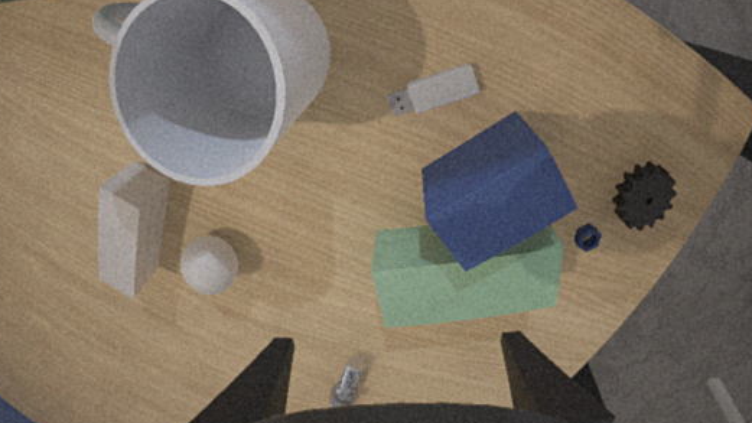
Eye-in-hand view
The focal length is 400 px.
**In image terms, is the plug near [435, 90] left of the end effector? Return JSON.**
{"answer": false}

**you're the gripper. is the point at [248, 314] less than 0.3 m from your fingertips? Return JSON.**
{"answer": true}

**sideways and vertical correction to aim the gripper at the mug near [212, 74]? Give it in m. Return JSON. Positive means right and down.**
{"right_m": -0.10, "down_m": -0.06}

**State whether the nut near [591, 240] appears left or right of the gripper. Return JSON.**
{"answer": "right"}

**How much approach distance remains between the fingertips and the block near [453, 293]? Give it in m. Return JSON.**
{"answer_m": 0.09}

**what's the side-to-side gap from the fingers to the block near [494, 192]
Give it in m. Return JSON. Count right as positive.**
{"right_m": 0.04}

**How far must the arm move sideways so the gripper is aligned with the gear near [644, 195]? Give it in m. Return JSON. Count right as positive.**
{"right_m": 0.16}

